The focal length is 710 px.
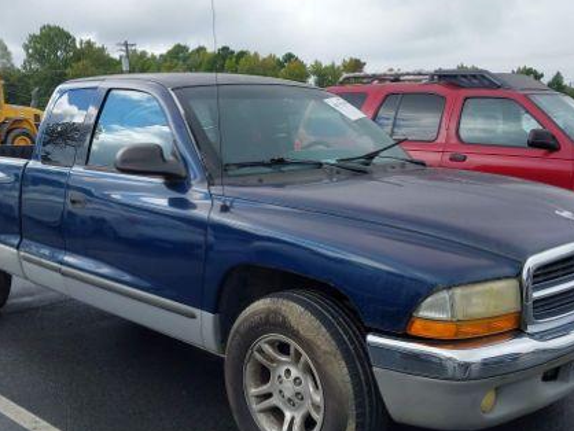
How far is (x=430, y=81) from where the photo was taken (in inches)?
299

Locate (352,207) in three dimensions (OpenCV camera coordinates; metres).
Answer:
(0.28, -0.03, 3.03)

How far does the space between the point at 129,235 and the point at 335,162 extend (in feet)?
3.85

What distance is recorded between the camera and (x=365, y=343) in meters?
2.76

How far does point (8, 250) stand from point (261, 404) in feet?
8.13

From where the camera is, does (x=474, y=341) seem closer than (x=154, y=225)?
Yes

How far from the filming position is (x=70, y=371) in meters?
4.37

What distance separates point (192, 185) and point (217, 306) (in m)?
0.61

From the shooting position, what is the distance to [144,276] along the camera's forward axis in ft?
12.1

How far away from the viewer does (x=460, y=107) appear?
7161mm

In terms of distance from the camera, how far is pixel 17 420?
3669 mm

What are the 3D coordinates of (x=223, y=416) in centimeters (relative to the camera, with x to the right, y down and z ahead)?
(-34, 107, 375)

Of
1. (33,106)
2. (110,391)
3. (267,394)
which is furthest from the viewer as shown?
(33,106)

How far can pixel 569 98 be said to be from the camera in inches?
294

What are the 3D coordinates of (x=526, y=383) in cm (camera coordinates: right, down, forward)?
(92, 64, 271)

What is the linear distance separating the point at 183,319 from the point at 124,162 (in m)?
0.82

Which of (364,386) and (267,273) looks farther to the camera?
(267,273)

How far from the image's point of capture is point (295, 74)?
57549 millimetres

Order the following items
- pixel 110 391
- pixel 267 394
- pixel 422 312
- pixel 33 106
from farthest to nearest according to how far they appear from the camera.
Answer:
pixel 33 106 > pixel 110 391 > pixel 267 394 > pixel 422 312

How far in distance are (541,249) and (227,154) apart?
1.63 m

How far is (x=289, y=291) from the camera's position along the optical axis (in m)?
3.03

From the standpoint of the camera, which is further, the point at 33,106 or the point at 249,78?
the point at 33,106

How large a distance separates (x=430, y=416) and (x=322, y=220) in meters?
0.90
